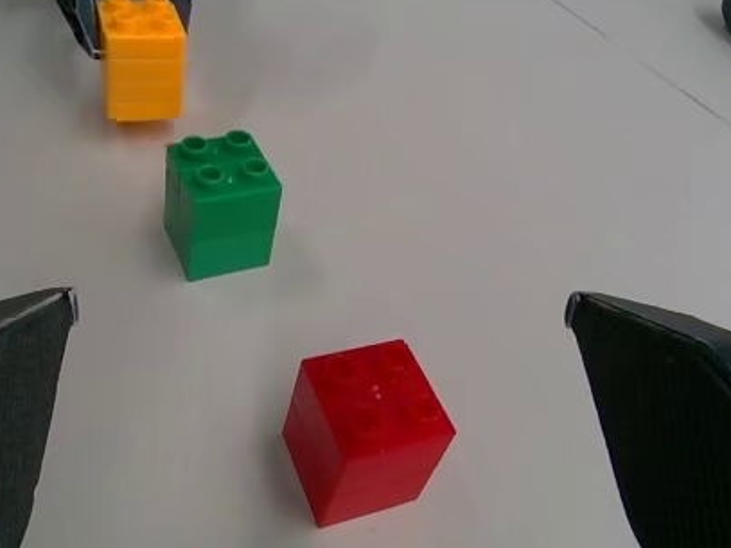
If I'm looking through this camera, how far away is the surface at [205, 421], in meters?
Roughly 0.208 m.
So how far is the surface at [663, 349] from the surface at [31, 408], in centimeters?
Roughly 7.3 cm in a straight line.
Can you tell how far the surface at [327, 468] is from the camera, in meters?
I'd estimate 0.181 m.
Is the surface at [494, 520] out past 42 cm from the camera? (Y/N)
N.
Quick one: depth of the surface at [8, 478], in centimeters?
7.3 cm.
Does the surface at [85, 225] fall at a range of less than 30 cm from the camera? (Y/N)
Y.
